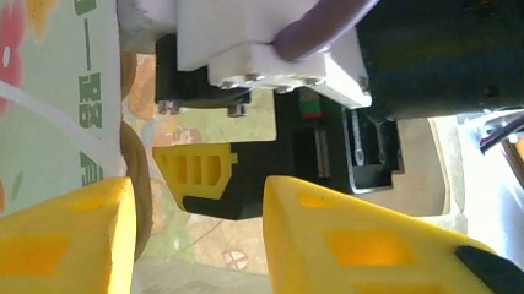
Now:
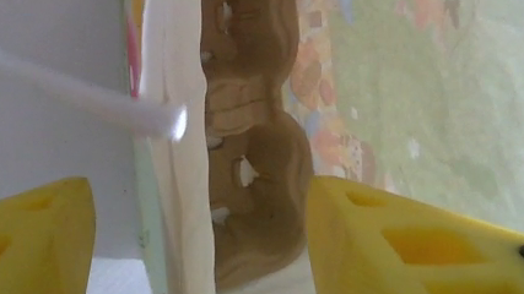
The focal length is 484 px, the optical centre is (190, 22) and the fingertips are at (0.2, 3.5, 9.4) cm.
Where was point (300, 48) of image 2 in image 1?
[137, 70]
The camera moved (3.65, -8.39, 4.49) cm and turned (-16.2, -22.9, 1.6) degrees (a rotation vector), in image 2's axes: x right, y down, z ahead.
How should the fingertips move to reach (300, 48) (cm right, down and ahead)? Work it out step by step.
In image 1: (137, 70)
Lens distortion: small
Without the rotation = (137, 70) rotated by (16.2, 22.9, -1.6) degrees = (336, -72)
Disparity in y = -72 - 48 = -120 px
Pixels from centre = -72 - 22 = -94 px
Depth = (focal length * move down - pixels from centre * move ahead) / disparity = (484 * (-8.39) - (-94) * 4.49) / (-120) = (-4060.76 - (-422.06)) / (-120) = -3638.7 / (-120) = 30.3 cm
Right of the camera = (x - centre x) * depth / focal length = (300 - 190) * 30.3 / 484 = 6.9 cm
Down from the camera = (y - centre y) * depth / focal length = (48 - 22) * 30.3 / 484 = 1.6 cm
From the fingertips = (right, down, depth) - fingertips = (6.9, 1.6, 30.3) - (0.2, 3.5, 9.4) = (6.7, -1.9, 20.9) cm
Between the fingers? no
